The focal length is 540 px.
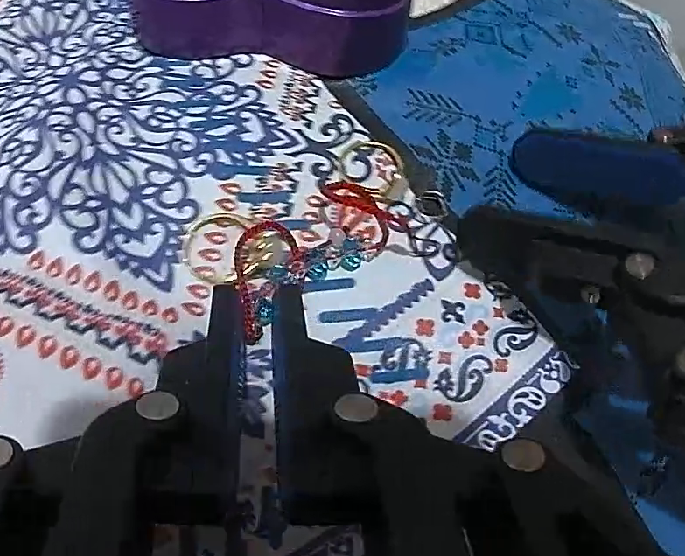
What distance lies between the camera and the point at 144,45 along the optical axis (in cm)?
16.3

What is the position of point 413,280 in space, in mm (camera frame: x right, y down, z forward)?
(19, 1, 143)

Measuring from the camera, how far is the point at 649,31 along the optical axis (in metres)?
0.233

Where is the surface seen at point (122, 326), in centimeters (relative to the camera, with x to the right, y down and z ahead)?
(-4.8, 1.2, 11.2)

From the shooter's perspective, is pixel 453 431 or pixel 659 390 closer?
pixel 659 390

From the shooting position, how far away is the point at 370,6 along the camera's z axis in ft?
0.486

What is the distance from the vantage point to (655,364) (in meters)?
0.092

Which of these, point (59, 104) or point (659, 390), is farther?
point (59, 104)

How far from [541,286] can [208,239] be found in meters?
0.085

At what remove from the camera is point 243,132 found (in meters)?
0.154

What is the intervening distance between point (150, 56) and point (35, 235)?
0.267 feet

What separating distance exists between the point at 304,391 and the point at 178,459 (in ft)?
0.081

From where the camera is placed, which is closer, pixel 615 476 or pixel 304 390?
pixel 304 390

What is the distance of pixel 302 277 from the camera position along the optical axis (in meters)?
0.138

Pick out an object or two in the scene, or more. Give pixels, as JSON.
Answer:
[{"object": "beaded red bracelet", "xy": [260, 256]}]

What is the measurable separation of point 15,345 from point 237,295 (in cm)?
4.9

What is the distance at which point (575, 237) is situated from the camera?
120 mm

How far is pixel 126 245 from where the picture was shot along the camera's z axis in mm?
127
